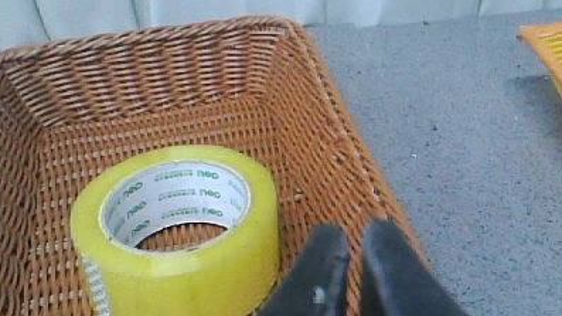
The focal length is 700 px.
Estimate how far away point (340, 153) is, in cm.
43.4
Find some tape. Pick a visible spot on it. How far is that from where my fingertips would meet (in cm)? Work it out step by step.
Where the fingertips would meet: pixel (349, 306), depth ≈ 11.6 cm
Tape: pixel (179, 295), depth ≈ 34.4 cm
Ahead = object depth − fingertip depth = 34.4 − 11.6 = 22.8 cm
Right of the fingertips ≈ -8.5 cm
Down from the fingertips ≈ 5.9 cm
Total distance = √(ahead² + right² + down²) = √(22.8² + (-8.5)² + 5.9²) = 25.0 cm
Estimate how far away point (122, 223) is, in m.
0.402
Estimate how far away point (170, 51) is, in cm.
54.4
